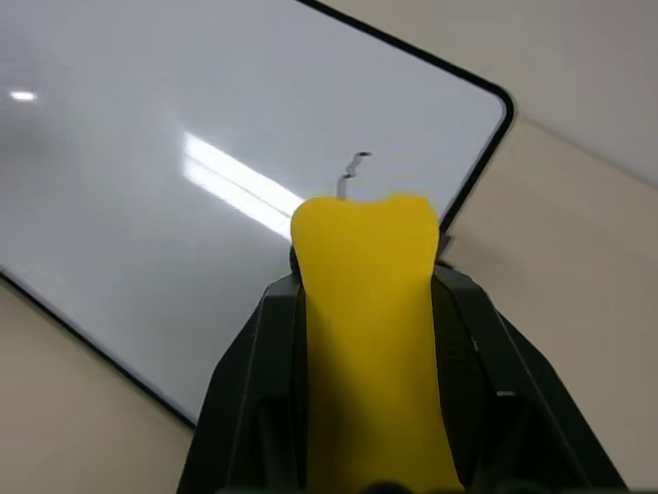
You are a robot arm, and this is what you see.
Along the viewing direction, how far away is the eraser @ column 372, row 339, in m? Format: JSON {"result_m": 0.086}
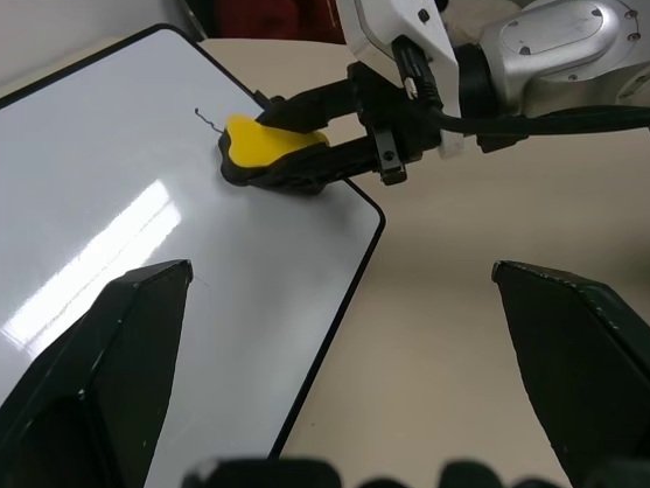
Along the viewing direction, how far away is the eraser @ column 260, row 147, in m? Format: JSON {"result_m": 0.262}
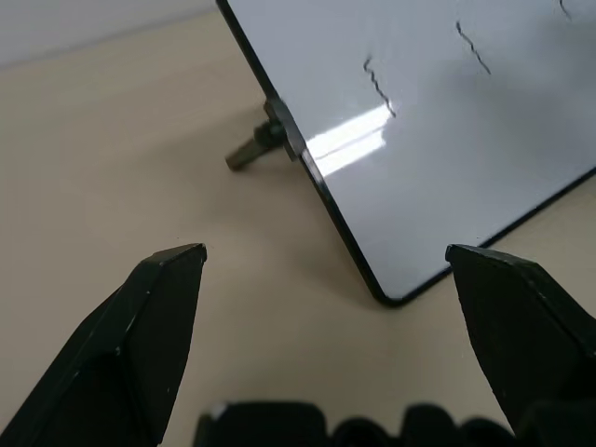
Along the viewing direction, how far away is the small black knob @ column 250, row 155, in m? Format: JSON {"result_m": 0.248}
